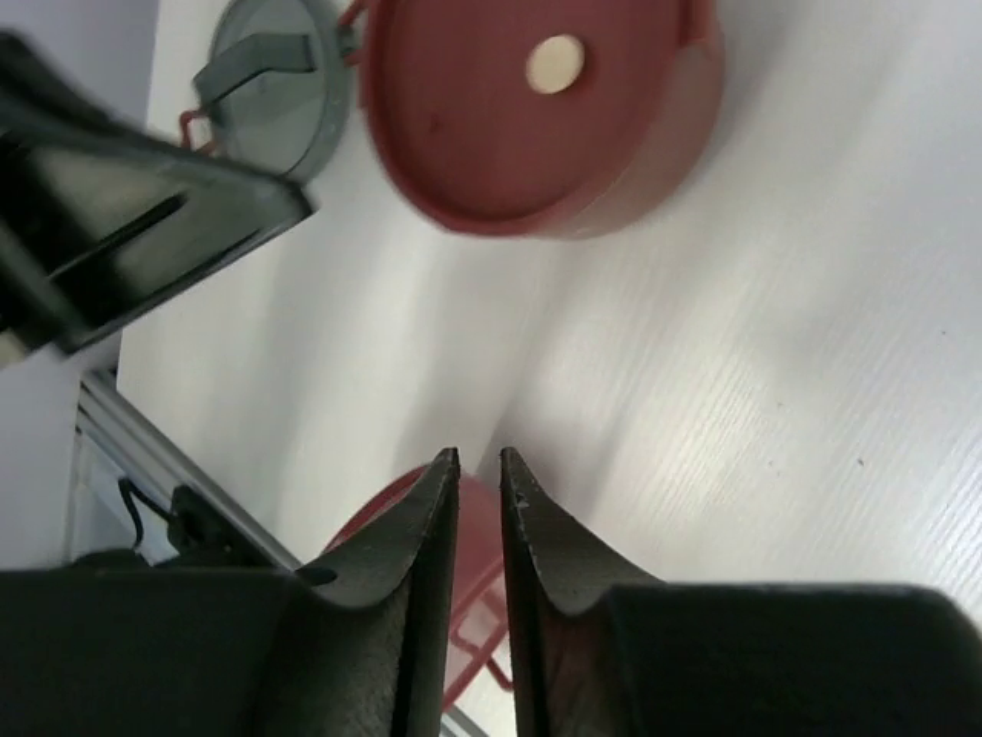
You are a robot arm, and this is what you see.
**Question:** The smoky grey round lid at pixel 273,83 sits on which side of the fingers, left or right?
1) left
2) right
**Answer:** 1) left

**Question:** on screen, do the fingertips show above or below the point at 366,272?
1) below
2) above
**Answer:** 1) below

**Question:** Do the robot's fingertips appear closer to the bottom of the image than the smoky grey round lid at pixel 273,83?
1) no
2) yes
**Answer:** 2) yes

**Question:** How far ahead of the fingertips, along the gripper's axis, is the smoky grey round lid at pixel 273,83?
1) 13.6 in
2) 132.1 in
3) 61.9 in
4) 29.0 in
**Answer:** 1) 13.6 in

